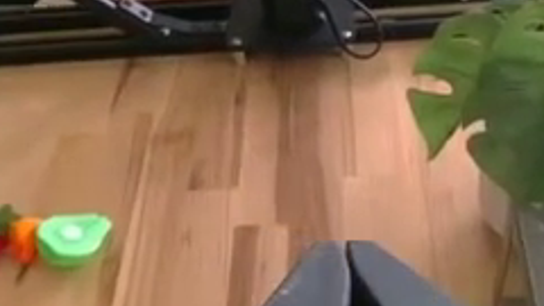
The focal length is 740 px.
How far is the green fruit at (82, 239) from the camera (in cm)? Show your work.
True size ≈ 5.1 cm
Opposite edges: (39, 243), (107, 238)
Size in the image = √((107 − 39)² + (243 − 238)²) = 68 px
Depth = focal length × true size ÷ size in the image = 740 × 5.1 ÷ 68 = 55.5 cm
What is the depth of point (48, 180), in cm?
64.7
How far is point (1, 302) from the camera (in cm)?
56.3
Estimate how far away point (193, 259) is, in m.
0.574
